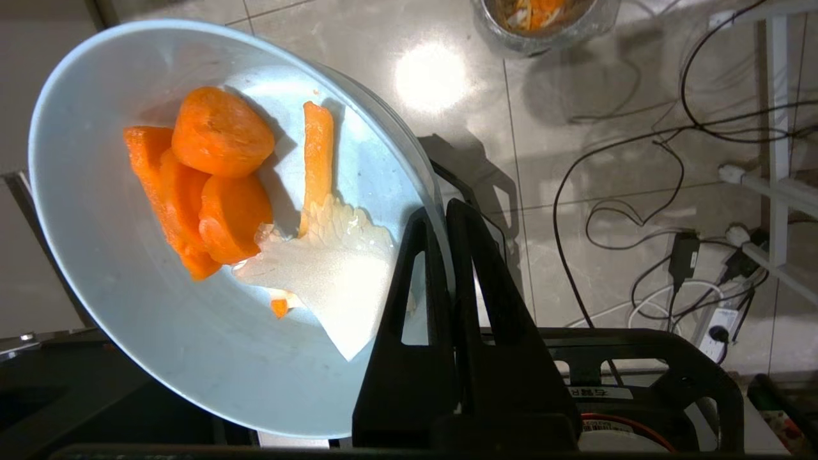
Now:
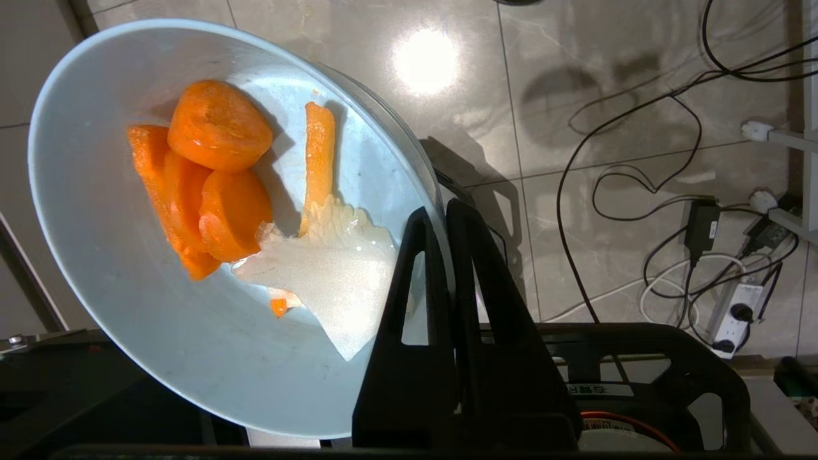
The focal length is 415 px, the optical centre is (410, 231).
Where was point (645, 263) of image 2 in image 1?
[633, 287]
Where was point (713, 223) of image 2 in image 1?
[694, 254]
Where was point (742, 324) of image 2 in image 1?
[720, 345]
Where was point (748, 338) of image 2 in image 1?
[725, 357]
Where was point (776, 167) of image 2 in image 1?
[749, 205]
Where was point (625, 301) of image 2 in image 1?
[614, 321]
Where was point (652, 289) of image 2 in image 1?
[639, 310]
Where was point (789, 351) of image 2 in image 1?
[762, 368]
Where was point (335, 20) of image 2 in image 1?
[355, 65]
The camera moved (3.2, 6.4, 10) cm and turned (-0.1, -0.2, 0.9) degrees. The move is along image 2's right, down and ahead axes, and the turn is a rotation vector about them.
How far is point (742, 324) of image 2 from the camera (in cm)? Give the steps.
Match in image 1: (720, 345)
Lens distortion: small
Without the rotation = (720, 345) rotated by (0.1, 0.2, -0.9) degrees = (724, 340)
Disparity in x = 724 - 742 = -18 px
Pixels from centre = 724 - 410 = 314 px
Depth = (focal length * move right - pixels from centre * move ahead) / disparity = (415 * 3.2 - 314 * 10) / (-18) = (1328 - 3140) / (-18) = -1812 / (-18) = 100.7 cm
